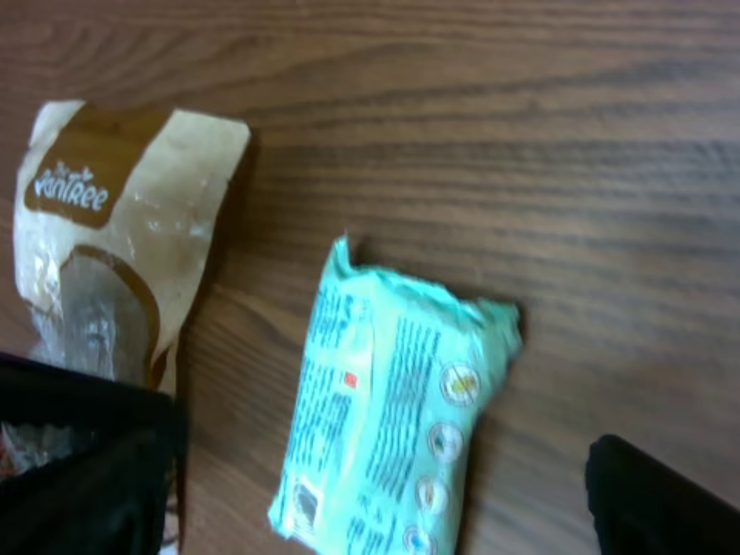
does the green packet at <413, 347> fall within 3 centimetres of gripper tips
True or false? Answer: false
